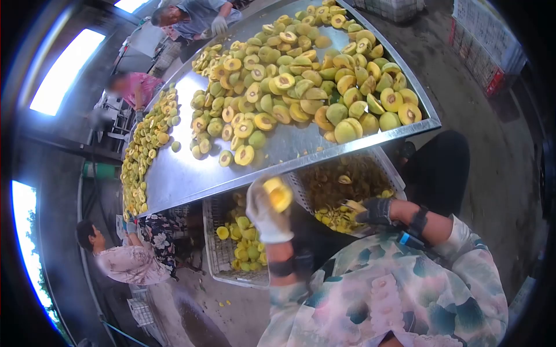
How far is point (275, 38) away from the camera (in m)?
0.489

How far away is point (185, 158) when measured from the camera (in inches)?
29.80

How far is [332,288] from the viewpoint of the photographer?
0.875ft

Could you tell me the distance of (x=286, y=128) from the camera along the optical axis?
1.686 ft

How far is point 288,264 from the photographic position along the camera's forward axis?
1.097ft

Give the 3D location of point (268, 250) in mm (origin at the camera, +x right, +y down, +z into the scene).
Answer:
(-31, 146, 340)

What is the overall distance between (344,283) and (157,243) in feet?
3.211

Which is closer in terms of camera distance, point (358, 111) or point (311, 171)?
point (358, 111)

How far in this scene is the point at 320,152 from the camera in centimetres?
42.0

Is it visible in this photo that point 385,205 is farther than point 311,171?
No

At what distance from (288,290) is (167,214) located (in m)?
0.848

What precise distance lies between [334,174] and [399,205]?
37.4cm

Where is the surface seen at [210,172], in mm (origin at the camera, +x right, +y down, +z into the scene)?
(-288, -27, 659)

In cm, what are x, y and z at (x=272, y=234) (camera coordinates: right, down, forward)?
(-2.2, 10.4, 32.4)

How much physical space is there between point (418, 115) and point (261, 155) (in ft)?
1.571

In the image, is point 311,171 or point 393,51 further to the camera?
point 311,171

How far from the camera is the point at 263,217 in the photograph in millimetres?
314

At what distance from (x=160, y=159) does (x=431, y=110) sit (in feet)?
4.157

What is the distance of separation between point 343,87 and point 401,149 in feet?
1.528

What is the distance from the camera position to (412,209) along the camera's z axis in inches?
11.80

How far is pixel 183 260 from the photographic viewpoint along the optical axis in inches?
41.68
